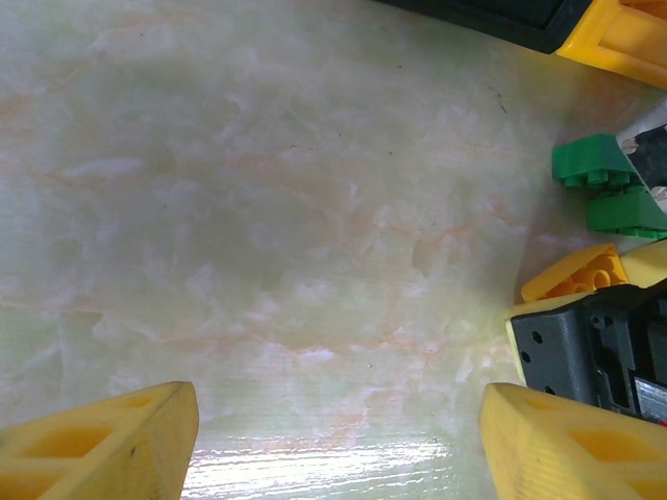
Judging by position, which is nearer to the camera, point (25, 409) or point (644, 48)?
point (25, 409)

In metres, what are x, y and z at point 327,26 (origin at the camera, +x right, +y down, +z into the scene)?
(-0.003, -0.112, 0.205)

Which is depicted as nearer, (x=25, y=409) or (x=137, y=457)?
(x=137, y=457)

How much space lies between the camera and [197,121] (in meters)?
0.184

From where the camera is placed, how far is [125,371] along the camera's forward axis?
0.170 meters

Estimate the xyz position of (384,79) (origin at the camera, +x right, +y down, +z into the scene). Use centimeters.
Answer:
(2.6, -8.9, 21.3)

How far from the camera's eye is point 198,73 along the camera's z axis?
185 mm

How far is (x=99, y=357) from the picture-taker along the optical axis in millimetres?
167

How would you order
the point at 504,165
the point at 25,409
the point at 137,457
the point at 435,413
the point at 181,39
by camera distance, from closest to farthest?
the point at 137,457
the point at 25,409
the point at 181,39
the point at 435,413
the point at 504,165

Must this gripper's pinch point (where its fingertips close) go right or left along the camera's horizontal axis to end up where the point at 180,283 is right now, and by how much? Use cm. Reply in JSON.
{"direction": "left", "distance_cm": 6.8}

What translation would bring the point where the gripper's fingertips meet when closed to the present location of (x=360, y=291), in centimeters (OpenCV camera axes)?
(1.2, -0.9, 10.8)

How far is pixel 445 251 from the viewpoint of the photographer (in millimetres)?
219

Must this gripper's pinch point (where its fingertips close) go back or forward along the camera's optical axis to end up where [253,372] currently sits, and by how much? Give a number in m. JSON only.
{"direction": "forward", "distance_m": 0.090}

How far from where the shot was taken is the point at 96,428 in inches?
2.82

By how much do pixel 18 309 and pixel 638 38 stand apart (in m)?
0.319

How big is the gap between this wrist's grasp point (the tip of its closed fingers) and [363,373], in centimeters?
11.1

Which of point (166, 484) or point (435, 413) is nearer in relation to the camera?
point (166, 484)

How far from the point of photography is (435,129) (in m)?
0.221

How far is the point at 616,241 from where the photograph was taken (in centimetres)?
25.6

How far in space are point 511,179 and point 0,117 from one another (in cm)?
24.6

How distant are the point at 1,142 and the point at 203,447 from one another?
15.0 cm

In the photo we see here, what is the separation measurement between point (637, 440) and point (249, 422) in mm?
154

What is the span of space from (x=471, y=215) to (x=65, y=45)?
0.207 meters

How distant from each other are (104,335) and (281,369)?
0.251 ft

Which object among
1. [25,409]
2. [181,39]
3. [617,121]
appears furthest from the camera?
[617,121]

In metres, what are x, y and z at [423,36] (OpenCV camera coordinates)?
(0.049, -0.116, 0.221)

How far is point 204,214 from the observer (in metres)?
0.183
